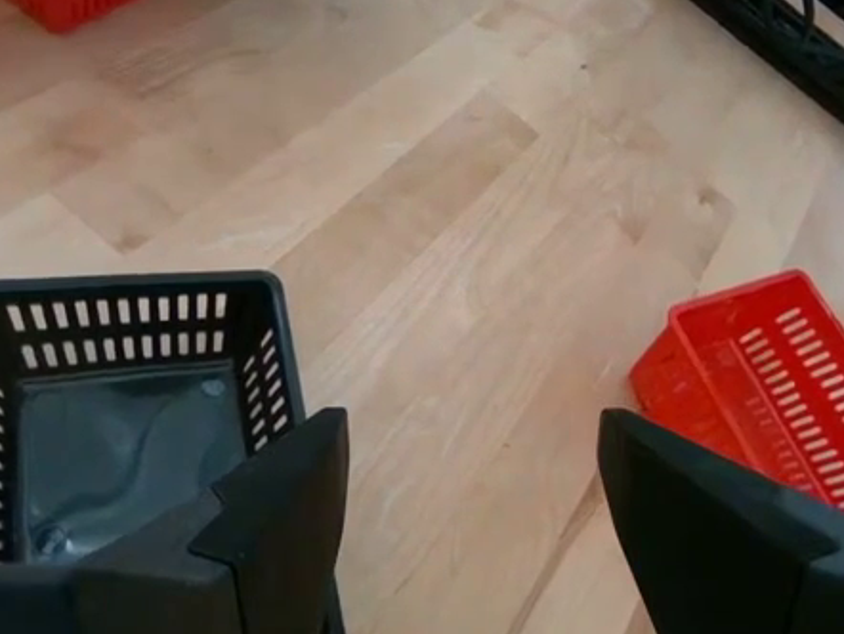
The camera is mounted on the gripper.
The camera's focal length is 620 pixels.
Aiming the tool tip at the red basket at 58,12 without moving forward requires 191 millimetres left and 102 millimetres up.
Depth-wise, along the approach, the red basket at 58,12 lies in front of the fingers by 245 millimetres.
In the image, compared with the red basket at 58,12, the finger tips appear lower.
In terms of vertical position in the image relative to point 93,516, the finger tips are further up.
